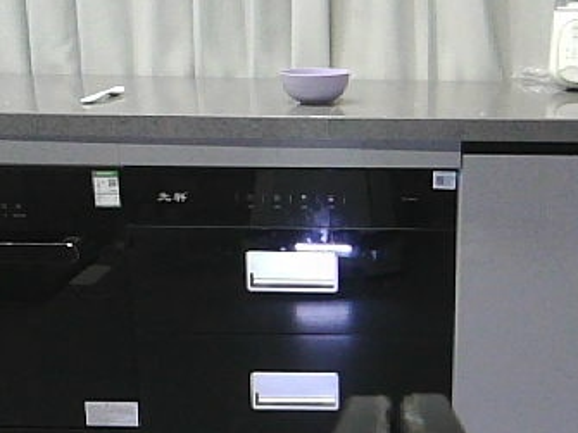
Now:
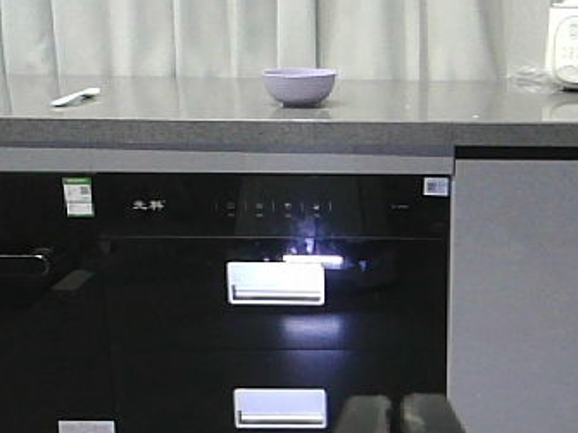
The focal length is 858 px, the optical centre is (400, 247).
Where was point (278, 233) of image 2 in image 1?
[294, 224]
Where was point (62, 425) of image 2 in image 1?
[89, 405]
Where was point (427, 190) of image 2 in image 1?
[435, 184]
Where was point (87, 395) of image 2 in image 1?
[111, 378]
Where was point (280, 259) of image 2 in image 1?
[295, 249]
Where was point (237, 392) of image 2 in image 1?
[254, 375]
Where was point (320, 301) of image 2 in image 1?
[333, 288]
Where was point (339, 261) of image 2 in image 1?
[349, 250]
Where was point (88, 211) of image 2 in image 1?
[116, 202]
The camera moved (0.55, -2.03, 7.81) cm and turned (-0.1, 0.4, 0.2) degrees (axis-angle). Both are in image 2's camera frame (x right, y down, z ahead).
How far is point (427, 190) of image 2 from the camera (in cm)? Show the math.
Same point in image 1: (435, 184)
Lens distortion: small
With the camera's turn undone = (435, 184) rotated by (0.1, -0.4, -0.2) degrees = (429, 182)
Parallax in y = 182 - 190 = -8 px, too small to triangulate
Estimated depth ≈ 141.1 cm
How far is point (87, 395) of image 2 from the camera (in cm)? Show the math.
Same point in image 1: (111, 378)
Lens distortion: small
With the camera's turn undone = (111, 378) rotated by (0.1, -0.4, -0.2) degrees = (105, 378)
Parallax in x = 105 - 87 = 18 px
Pixels from centre = 105 - 400 = -295 px
Depth = (focal length · move right - pixels from centre · move ahead) / parallax = (858 · 0.55 - (-295) · 7.81) / 18 = (471.9 - (-2303.95)) / 18 = 2775.85 / 18 = 154.2 cm
